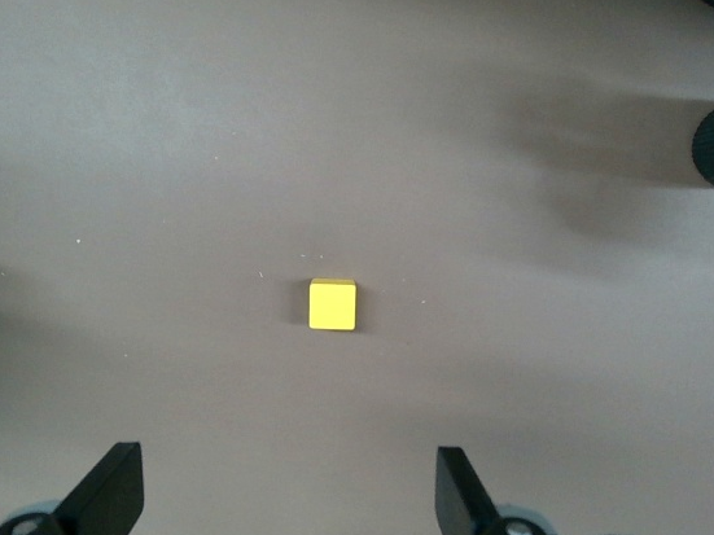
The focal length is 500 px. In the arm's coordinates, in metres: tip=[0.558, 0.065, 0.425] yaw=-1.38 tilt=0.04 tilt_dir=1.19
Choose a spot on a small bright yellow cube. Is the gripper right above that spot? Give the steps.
Small bright yellow cube: pixel (331, 294)
Spot straight below the gripper: (324, 298)
Error right in the image ≈ 0.007 m
Error up in the image ≈ 0.004 m
Image right, in the arm's axes = (cos(yaw), sin(yaw)) = (cos(-1.38), sin(-1.38)) = (0.190, -0.982)
Image up, in the arm's axes = (-sin(yaw), cos(yaw)) = (0.982, 0.190)
Move = error right × image right + error up × image up = 0.007 × (0.190, -0.982) + 0.004 × (0.982, 0.190) = (0.005, -0.006) m
New position = tip + move = (0.558, 0.065) + (0.005, -0.006) = (0.563, 0.059) m
Distance to move = √(0.005² + (-0.006)²) = 0.008 m
Lined up (within 0.02 m)? 0.008 < 0.02, so yes
